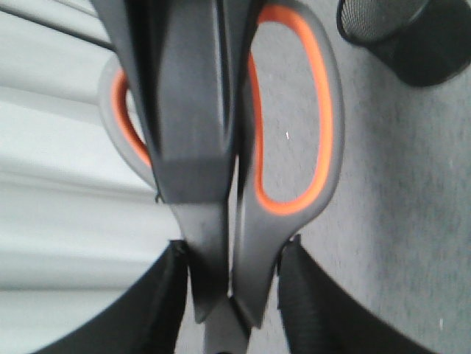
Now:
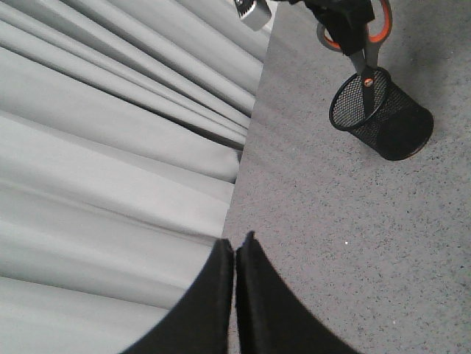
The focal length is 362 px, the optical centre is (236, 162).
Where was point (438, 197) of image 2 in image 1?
out of view
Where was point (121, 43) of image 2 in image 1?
out of view
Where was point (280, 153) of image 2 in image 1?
hidden
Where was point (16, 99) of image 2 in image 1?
out of view
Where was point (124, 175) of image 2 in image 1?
[47, 131]
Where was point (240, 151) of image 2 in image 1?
hidden
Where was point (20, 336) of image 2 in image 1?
out of view
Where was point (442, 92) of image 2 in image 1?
out of view
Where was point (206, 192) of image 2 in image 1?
hidden
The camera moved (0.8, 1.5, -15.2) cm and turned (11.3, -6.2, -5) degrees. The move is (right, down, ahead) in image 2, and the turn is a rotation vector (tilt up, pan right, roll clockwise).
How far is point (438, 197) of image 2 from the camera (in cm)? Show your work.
Match in image 1: out of view, so can't triangulate
Depth by eye ≈ 41.3 cm
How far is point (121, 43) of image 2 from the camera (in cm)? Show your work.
Match in image 1: out of view, so can't triangulate
Depth by eye ≈ 74.1 cm
